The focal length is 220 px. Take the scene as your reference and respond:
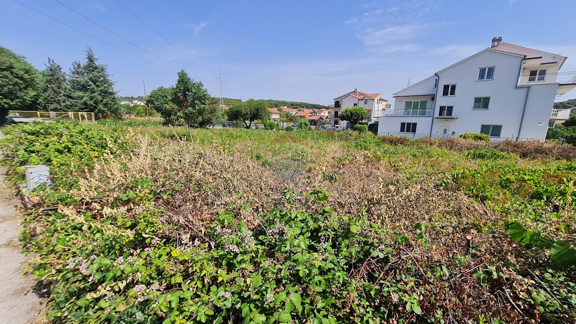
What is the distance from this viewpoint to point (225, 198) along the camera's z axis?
2.60m

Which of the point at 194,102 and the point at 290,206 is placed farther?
the point at 194,102

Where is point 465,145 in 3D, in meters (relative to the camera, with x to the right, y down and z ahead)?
(8.83, -0.81, 10.78)

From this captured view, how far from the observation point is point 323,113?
2945 inches

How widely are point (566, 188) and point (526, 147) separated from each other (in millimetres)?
8686

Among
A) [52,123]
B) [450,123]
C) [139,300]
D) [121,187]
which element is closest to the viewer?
[139,300]

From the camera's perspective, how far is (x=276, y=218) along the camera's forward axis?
6.96 ft

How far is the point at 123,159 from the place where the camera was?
3.92m

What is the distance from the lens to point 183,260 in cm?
190

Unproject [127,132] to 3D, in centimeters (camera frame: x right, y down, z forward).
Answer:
(-533, -97, 720)

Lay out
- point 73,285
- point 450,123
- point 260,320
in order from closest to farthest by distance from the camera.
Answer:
point 260,320
point 73,285
point 450,123

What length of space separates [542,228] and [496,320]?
114 cm

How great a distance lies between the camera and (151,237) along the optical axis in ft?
6.98

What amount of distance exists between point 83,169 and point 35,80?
28.2 m

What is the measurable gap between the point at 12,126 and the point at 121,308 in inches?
325

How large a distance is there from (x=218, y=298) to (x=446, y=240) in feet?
6.34

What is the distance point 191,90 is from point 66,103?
70.9 feet

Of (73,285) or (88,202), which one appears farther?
(88,202)

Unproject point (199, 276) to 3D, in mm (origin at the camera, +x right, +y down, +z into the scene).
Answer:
(-681, 884, 1676)

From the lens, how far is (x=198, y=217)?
2346mm

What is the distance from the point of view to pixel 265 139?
11.5 m

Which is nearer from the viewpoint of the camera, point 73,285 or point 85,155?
point 73,285

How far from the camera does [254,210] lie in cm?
255
